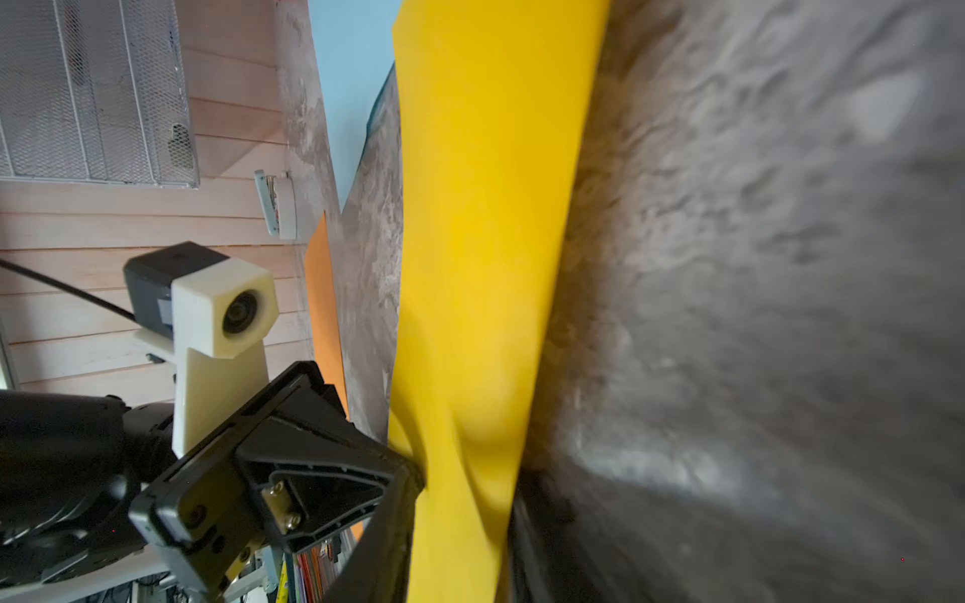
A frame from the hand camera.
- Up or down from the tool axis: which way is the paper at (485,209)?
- up
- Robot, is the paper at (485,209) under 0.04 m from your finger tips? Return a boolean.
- false
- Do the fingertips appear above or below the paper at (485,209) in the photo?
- below
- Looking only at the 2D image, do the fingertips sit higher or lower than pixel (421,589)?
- higher
